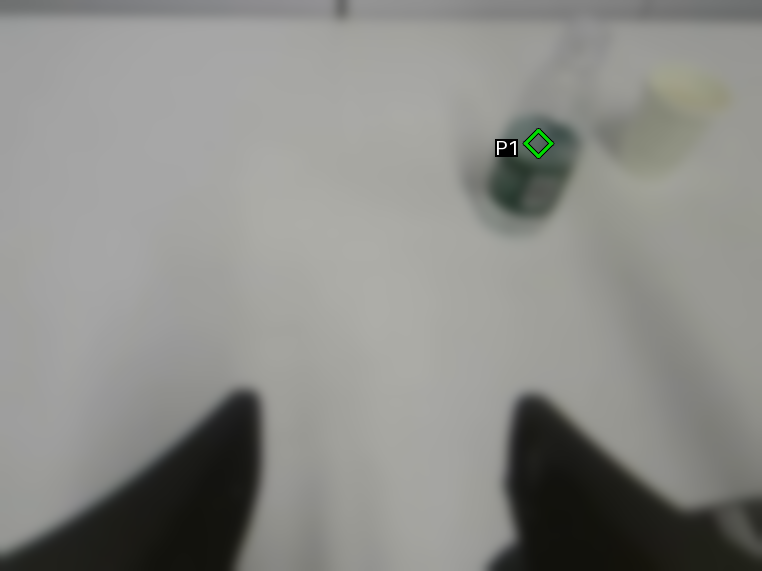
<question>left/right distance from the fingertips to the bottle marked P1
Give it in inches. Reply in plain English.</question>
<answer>The TCP must translate sideways to align with the bottle marked P1, by 4.0 in right.</answer>
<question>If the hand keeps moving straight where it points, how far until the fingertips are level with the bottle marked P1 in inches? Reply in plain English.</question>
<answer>Depth-wise, along the approach, the bottle marked P1 lies in front of the fingers by 11.6 in.</answer>
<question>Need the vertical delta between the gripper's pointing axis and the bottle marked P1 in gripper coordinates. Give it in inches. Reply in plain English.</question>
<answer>From the hand camera's perspective, the bottle marked P1 is offset from the gripper centerline by 0.3 in up.</answer>
